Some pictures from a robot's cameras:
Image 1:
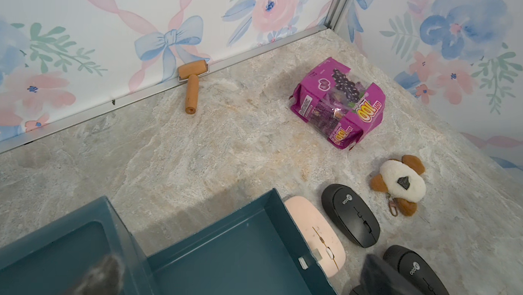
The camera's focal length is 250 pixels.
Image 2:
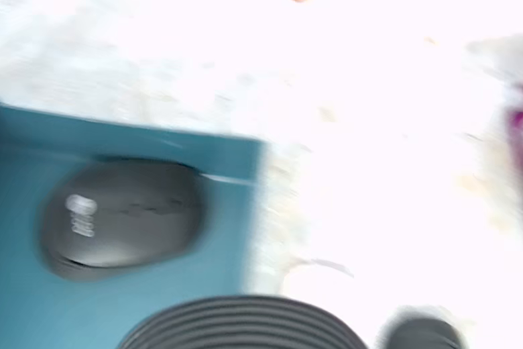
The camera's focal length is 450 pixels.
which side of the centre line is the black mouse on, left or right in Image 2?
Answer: left
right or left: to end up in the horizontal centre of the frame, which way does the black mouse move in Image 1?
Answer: left
